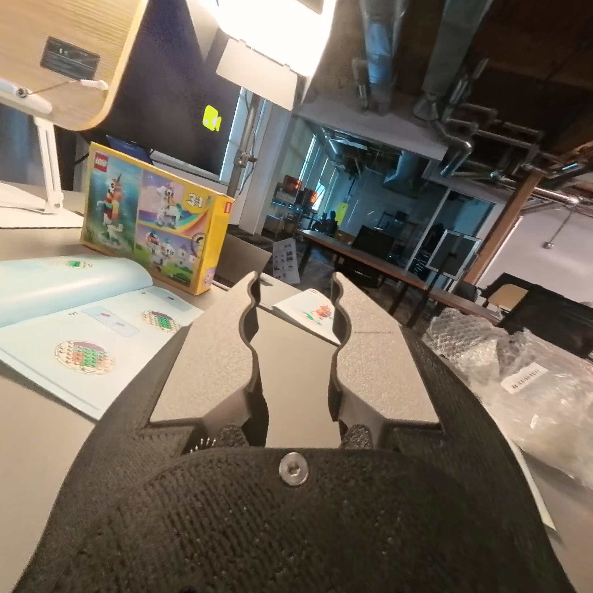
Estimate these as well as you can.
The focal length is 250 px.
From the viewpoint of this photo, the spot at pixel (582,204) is 4.255 metres away.
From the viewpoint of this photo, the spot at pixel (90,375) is 0.183 metres away.
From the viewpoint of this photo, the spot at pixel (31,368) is 0.170 metres away.
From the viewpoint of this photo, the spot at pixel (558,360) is 0.314 metres away.
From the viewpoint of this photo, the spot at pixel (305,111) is 4.540 metres away.
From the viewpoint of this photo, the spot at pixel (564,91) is 3.050 metres away.
